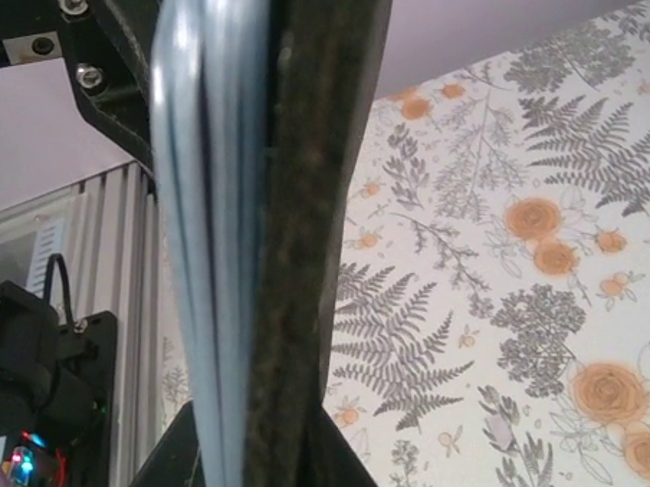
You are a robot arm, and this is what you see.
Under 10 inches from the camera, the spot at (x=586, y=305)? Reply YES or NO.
NO
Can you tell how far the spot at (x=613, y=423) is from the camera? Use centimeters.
40.4 centimeters
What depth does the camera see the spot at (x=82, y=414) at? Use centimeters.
47.7 centimeters
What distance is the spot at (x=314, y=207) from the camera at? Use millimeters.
53 millimeters
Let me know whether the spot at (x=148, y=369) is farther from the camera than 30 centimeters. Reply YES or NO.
YES
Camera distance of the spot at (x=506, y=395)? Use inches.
17.0 inches
